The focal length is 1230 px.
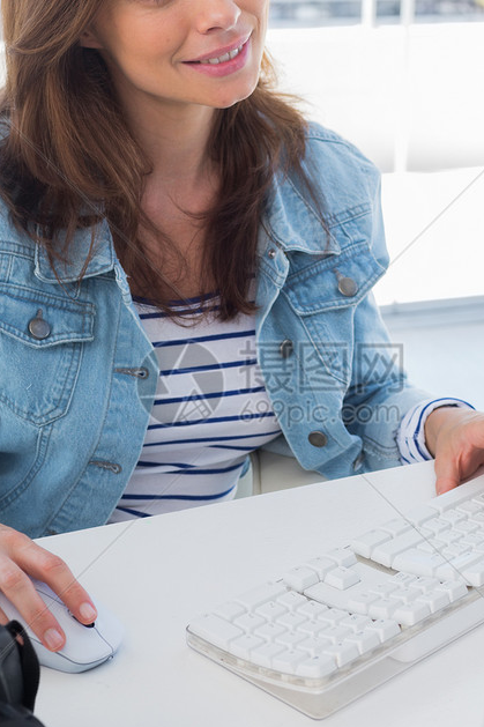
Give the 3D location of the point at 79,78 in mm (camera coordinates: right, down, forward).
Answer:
(-154, -269, 1175)

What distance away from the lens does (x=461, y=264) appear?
2.92m

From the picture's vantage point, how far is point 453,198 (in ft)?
9.81

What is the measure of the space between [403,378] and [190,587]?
48 cm

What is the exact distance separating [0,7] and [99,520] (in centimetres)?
49

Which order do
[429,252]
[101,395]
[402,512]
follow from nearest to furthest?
[402,512] < [101,395] < [429,252]

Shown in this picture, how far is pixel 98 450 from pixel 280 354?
200 mm

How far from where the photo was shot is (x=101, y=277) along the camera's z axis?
1.08m

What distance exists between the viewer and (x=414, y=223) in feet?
10.1

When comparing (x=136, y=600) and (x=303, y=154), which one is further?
(x=303, y=154)

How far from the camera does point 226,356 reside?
116 cm

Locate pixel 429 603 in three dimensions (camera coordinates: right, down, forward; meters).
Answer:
(0.12, 0.15, 0.76)

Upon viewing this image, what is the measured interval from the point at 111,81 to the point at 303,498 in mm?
489

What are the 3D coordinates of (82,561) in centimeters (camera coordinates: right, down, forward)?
(-11, 13, 84)

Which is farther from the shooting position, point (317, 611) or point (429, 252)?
point (429, 252)

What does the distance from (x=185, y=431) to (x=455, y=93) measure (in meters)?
2.23

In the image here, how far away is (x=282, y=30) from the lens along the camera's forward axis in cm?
319

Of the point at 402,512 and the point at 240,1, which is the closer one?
the point at 402,512

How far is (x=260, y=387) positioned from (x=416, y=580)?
1.36 feet

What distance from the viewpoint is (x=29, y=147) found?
43.7 inches

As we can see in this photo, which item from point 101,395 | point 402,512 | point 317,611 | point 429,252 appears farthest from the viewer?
point 429,252

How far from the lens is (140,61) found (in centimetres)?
111

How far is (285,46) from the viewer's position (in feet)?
10.5
